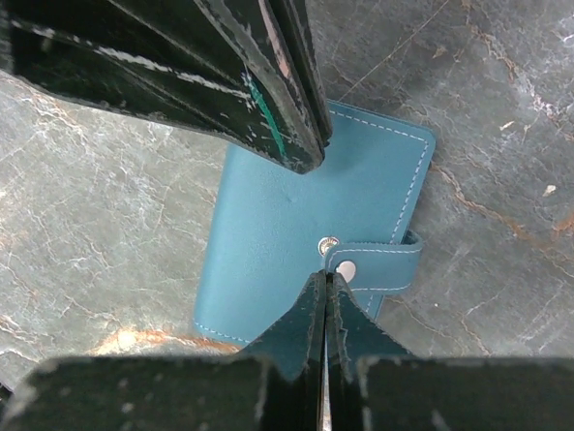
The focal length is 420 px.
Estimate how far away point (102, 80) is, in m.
0.104
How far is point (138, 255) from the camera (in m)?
0.187
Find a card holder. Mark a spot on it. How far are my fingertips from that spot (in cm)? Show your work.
Where the fingertips would meet: pixel (326, 281), depth ~ 15.0 cm
Card holder: pixel (276, 223), depth ~ 15.9 cm
Ahead = object depth - fingertip depth = 15.9 - 15.0 = 0.9 cm
Right of the fingertips ~ -1.9 cm
Down from the fingertips ~ -2.1 cm
Total distance = sqrt(ahead**2 + right**2 + down**2) = sqrt(0.9**2 + (-1.9)**2 + (-2.1)**2) = 3.0 cm
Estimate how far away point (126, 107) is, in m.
0.108
